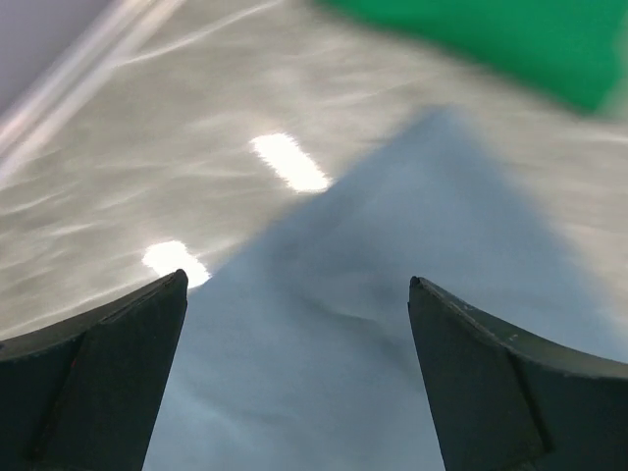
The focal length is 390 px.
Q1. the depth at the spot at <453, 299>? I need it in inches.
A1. 4.6 inches.

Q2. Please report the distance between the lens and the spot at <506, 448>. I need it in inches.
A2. 2.9 inches.

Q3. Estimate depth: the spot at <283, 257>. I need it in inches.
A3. 9.7 inches.

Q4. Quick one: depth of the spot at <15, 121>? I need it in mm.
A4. 238 millimetres.

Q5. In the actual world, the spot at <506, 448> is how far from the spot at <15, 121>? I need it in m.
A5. 0.301 metres.

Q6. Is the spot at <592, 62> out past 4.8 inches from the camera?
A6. Yes.

